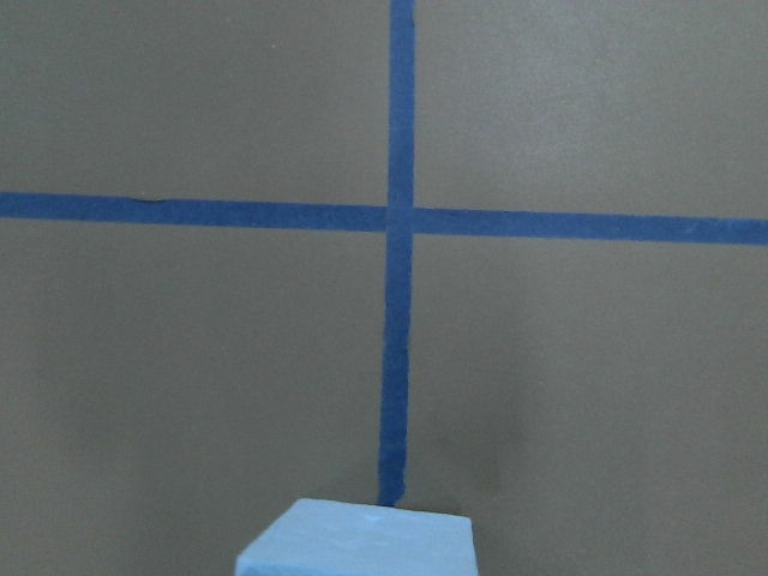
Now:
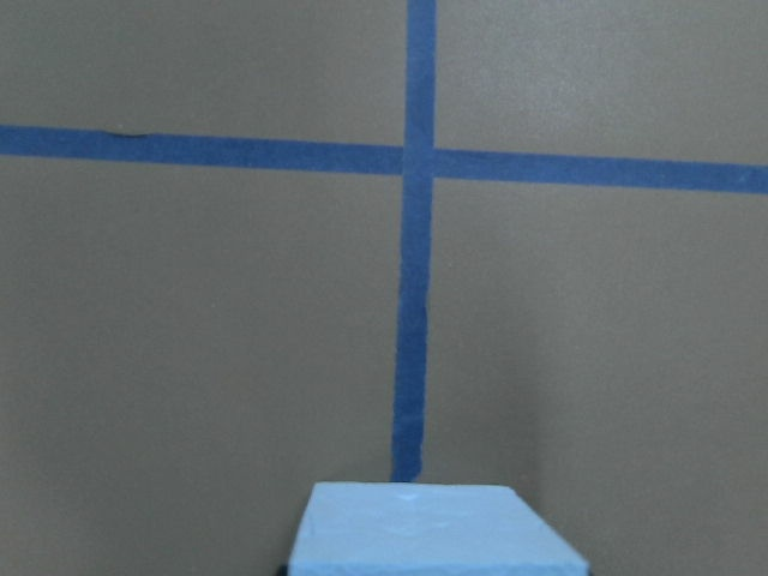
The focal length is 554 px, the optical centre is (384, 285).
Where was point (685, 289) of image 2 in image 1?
[638, 330]
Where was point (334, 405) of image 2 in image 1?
[327, 434]
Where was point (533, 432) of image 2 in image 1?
[502, 458]
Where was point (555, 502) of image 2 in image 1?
[522, 520]
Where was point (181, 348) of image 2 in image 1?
[195, 386]
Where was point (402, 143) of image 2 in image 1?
[386, 203]
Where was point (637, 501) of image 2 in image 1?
[596, 519]
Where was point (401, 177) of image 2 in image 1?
[385, 233]
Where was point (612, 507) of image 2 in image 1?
[573, 524]
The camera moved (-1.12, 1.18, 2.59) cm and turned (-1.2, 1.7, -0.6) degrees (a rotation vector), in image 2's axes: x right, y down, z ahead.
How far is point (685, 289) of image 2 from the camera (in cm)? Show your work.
Same point in image 1: (638, 330)
Lens distortion: small
Without the rotation = (638, 330) rotated by (1.2, -1.7, 0.6) degrees = (618, 320)
Parallax in x = 618 - 685 = -67 px
Pixels from centre = 618 - 384 = 234 px
Depth = (focal length * move right - pixels from centre * move ahead) / parallax = (554 * (-1.12) - 234 * 2.59) / (-67) = (-620.48 - 606.06) / (-67) = -1226.54 / (-67) = 18.3 cm
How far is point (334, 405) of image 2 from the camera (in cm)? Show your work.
Same point in image 1: (327, 434)
Lens distortion: small
Without the rotation = (327, 434) rotated by (1.2, -1.7, 0.6) degrees = (309, 421)
Parallax in x = 309 - 334 = -25 px
Pixels from centre = 309 - 384 = -75 px
Depth = (focal length * move right - pixels from centre * move ahead) / parallax = (554 * (-1.12) - (-75) * 2.59) / (-25) = (-620.48 - (-194.25)) / (-25) = -426.23 / (-25) = 17.0 cm
